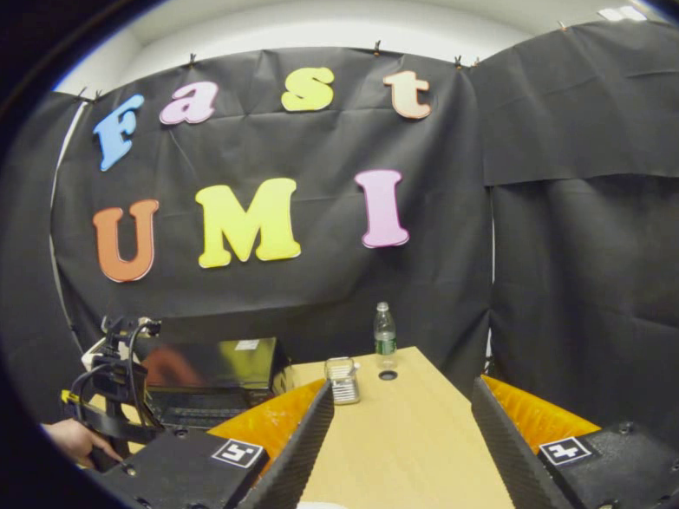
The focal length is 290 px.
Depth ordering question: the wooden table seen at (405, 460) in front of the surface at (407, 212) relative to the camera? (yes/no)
Yes
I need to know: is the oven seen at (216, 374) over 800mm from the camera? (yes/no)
No
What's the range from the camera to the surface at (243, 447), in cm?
About 7.0cm
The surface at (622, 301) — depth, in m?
About 0.435m
